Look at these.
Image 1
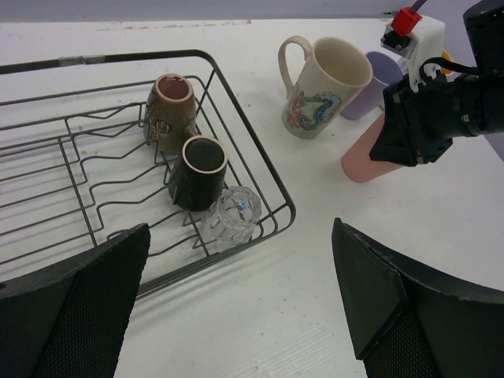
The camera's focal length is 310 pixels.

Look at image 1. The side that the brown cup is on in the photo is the left.
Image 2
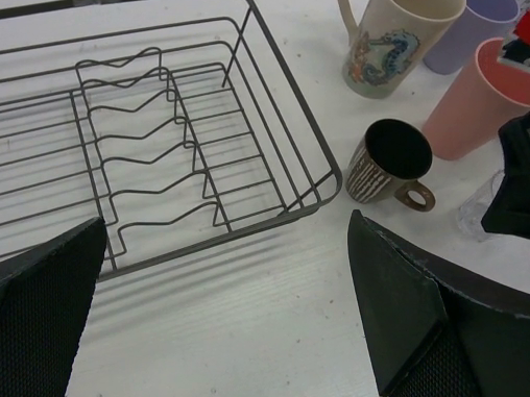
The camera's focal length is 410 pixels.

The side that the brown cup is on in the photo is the right.
